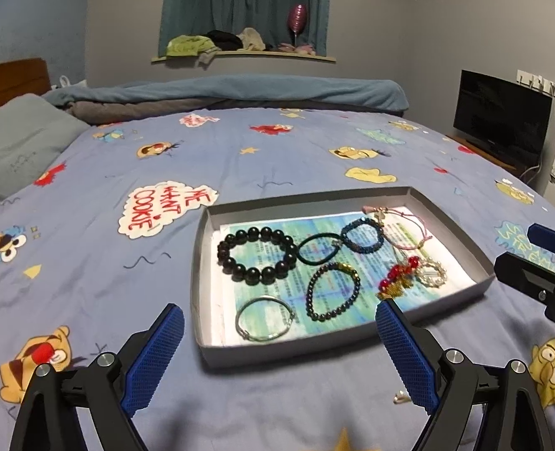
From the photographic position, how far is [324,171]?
1.549ft

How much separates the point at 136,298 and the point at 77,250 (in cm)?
13.6

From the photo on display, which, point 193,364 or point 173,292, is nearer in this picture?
point 193,364

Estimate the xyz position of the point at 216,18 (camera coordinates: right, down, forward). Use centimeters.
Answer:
(-63.2, -214.8, 196.2)

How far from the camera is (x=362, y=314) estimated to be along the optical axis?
21.0 cm

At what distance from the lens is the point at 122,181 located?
42.9 centimetres

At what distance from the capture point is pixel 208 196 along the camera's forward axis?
0.383 metres

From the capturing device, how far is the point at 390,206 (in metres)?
0.353

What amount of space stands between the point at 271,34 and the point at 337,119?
7.062ft

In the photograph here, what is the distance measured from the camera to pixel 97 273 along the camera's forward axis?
0.777 ft

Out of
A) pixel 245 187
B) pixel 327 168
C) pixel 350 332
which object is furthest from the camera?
pixel 327 168

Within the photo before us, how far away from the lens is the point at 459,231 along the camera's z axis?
258 millimetres

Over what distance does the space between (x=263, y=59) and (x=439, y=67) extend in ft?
4.942

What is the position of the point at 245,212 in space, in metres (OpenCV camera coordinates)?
(-0.039, -0.016, 0.317)

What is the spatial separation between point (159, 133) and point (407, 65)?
91.99 inches

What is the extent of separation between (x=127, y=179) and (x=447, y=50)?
7.536 ft

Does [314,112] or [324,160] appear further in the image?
[314,112]

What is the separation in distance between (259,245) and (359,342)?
0.156 meters

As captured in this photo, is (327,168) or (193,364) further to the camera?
(327,168)

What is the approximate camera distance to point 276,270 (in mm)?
249

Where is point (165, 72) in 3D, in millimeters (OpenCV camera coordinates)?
(-955, -1307, 1762)

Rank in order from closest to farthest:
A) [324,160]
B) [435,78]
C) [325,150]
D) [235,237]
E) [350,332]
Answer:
1. [350,332]
2. [235,237]
3. [324,160]
4. [325,150]
5. [435,78]

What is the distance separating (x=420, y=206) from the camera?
1.069 ft
